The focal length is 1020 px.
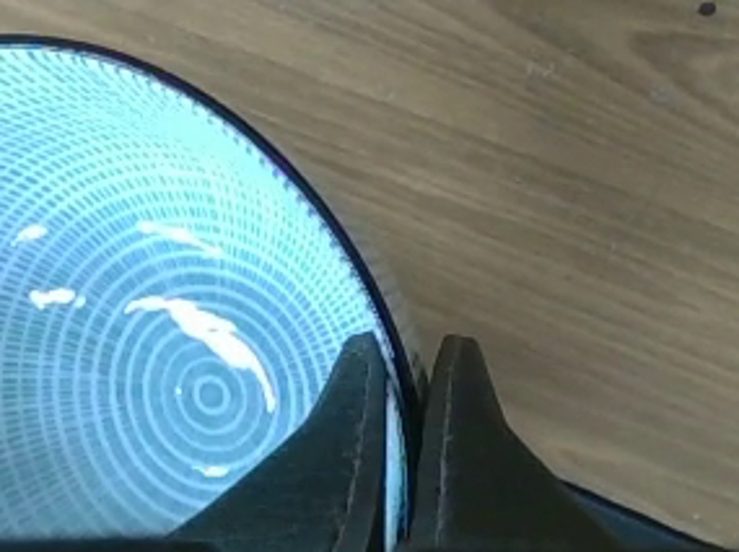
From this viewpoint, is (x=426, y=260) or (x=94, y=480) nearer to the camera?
(x=94, y=480)

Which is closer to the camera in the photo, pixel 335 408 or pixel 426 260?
pixel 335 408

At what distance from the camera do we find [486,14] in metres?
0.224

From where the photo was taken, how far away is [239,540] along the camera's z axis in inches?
3.10

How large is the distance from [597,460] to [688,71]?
0.163 meters

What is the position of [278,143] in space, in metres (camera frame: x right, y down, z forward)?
(-0.025, -0.038, 0.291)

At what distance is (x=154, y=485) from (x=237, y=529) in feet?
0.357

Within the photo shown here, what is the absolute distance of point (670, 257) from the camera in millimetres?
253

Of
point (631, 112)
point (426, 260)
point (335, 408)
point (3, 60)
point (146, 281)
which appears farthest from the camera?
point (426, 260)

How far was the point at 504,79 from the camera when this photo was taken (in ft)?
0.772

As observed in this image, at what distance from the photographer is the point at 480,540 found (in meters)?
0.077

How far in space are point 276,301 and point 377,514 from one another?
9.0cm

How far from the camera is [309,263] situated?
0.165 m

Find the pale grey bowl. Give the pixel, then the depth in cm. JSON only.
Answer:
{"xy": [14, 296], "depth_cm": 17.7}

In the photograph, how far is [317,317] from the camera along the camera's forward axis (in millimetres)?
170

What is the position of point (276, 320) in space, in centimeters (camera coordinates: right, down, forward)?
(-1.5, 0.7, 17.5)

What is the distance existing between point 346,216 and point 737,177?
0.119 m

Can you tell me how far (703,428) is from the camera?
298 mm
